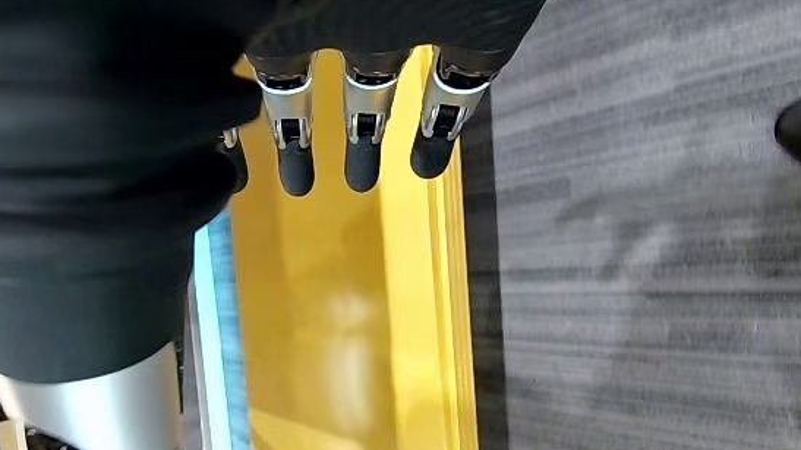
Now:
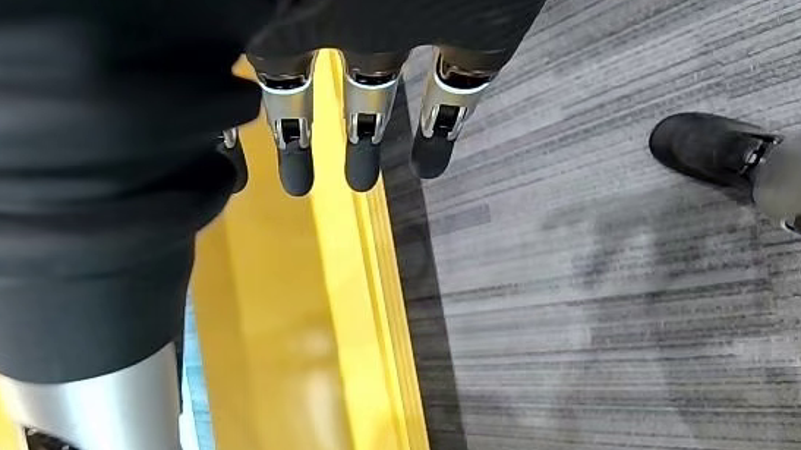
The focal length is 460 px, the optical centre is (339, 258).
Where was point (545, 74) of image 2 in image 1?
[660, 36]
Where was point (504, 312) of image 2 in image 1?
[571, 296]
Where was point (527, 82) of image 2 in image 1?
[637, 45]
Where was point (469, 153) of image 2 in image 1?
[554, 118]
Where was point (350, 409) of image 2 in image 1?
[398, 379]
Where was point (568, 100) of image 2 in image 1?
[684, 68]
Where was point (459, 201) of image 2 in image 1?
[535, 172]
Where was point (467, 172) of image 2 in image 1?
[550, 140]
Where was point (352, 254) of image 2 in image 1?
[420, 218]
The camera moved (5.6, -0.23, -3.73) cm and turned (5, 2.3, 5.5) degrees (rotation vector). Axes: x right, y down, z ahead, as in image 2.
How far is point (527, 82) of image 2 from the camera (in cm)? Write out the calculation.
In image 1: (637, 45)
Lens distortion: small
Without the rotation = (637, 45) rotated by (-5, -2.3, -5.5) degrees = (583, 72)
Shift in x = 583 − 527 = 56 px
Pixels from centre = 583 − 339 = 244 px
Depth = (focal length × move right − pixels from centre × move ahead) / shift = (460 × 5.6 − 244 × (-3.73)) / 56 = (2576 − (-910.12)) / 56 = 3486.12 / 56 = 62.3 cm
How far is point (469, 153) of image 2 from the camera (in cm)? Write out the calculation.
In image 1: (554, 118)
Lens distortion: small
Without the rotation = (554, 118) rotated by (-5, -2.3, -5.5) degrees = (515, 145)
Shift in x = 515 − 469 = 46 px
Pixels from centre = 515 − 339 = 176 px
Depth = (focal length × move right − pixels from centre × move ahead) / shift = (460 × 5.6 − 176 × (-3.73)) / 46 = (2576 − (-656.48)) / 46 = 3232.48 / 46 = 70.3 cm
